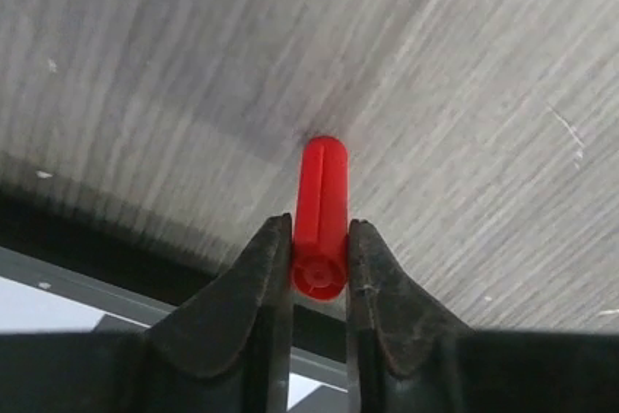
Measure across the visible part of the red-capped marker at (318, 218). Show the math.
True span ≈ 1.1 cm
Edges: (296, 218), (348, 219)
Apparent span = √((348 − 296)² + (219 − 218)²) = 52 px
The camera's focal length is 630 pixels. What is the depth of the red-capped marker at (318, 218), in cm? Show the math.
Depth = focal length × true span / apparent span = 630 × 1.1 / 52 = 13.3 cm
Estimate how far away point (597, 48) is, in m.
0.138
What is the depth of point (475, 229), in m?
0.179
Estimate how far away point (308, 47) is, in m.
0.137
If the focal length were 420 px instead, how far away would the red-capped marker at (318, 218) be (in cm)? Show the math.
Depth = focal length × true span / apparent span = 420 × 1.1 / 52 = 8.9 cm
